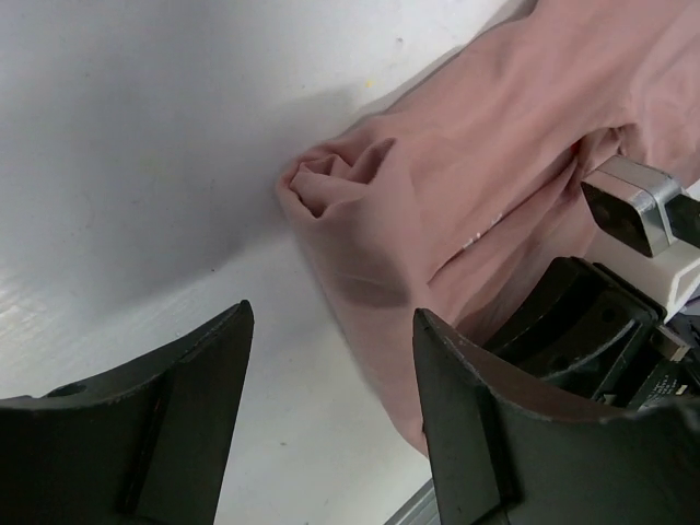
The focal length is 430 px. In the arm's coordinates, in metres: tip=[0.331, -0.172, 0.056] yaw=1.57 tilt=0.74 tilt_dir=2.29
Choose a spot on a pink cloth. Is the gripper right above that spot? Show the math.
Pink cloth: at (477, 161)
Where the gripper would land: (274, 269)
Offset right in the picture ~ 0.102 m
Offset up in the picture ~ 0.039 m
Picture right, in the arm's axes = (cos(yaw), sin(yaw)) = (cos(1.57), sin(1.57)) = (0.001, 1.000)
Picture up, in the arm's axes = (-sin(yaw), cos(yaw)) = (-1.000, 0.001)
Move = offset right * picture right + offset up * picture up = 0.102 * (0.001, 1.000) + 0.039 * (-1.000, 0.001) = (-0.039, 0.102) m
Target = tip + move = (0.331, -0.172) + (-0.039, 0.102) = (0.292, -0.070) m
Distance to move = sqrt((-0.039)**2 + 0.102**2) = 0.109 m
Lined up (within 0.02 m)? 0.109 >= 0.02, so no
